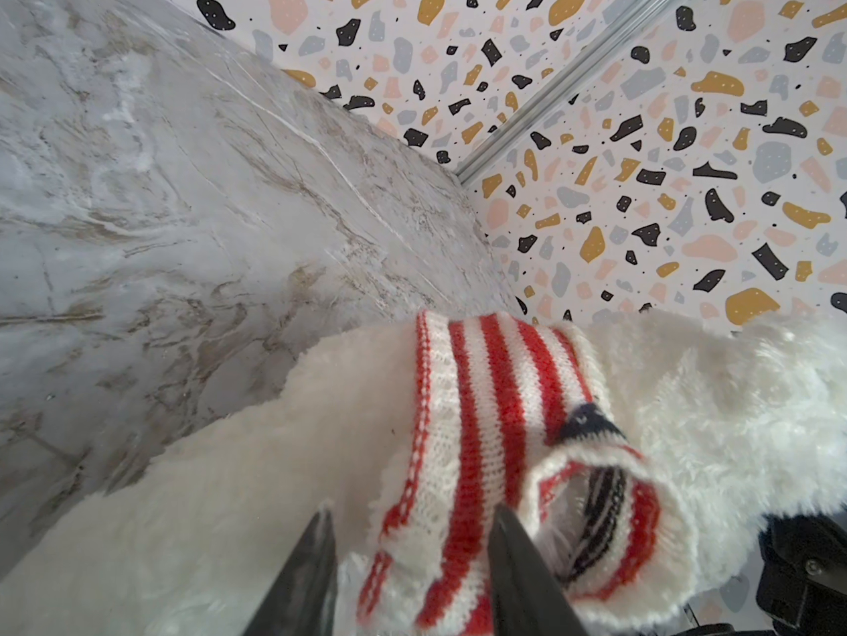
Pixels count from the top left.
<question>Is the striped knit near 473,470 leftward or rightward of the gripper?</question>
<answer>right</answer>
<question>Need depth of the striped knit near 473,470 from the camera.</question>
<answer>12.0 centimetres</answer>
